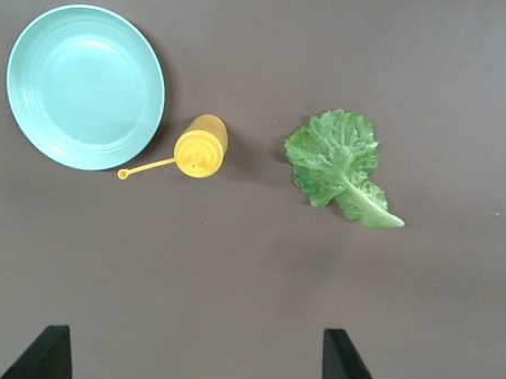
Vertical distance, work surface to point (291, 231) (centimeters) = 0
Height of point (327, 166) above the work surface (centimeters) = 2
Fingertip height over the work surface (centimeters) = 41
